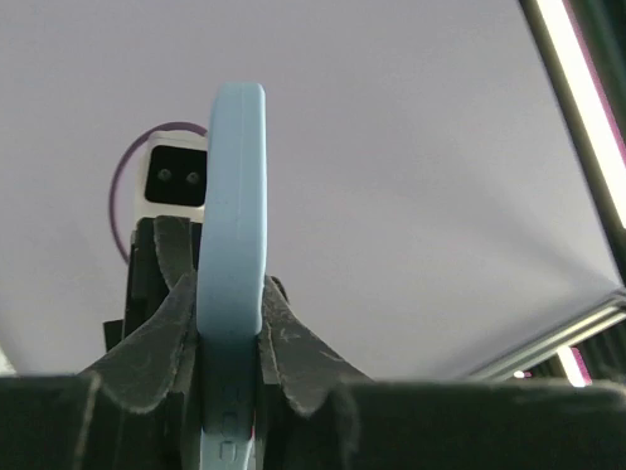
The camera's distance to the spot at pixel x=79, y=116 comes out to 759 millimetres.
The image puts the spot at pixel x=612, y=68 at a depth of 2379 millimetres.
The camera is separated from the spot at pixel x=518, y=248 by 931 millimetres.
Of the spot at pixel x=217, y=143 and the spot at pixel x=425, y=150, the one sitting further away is the spot at pixel x=425, y=150.
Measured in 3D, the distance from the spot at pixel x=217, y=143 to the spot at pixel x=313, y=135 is 734 millimetres.
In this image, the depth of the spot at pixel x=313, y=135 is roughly 833 millimetres.
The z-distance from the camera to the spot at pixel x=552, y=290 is 956 millimetres.
